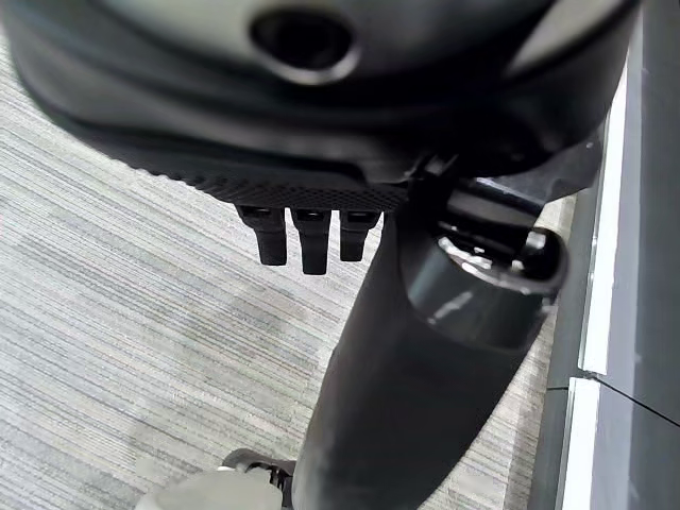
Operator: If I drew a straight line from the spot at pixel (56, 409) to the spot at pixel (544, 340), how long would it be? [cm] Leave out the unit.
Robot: 86.4
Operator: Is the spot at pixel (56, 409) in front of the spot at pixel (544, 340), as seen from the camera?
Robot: yep
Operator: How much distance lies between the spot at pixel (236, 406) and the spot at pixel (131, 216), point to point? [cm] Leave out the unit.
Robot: 37.0
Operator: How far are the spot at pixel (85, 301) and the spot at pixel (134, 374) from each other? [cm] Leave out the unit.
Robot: 14.0
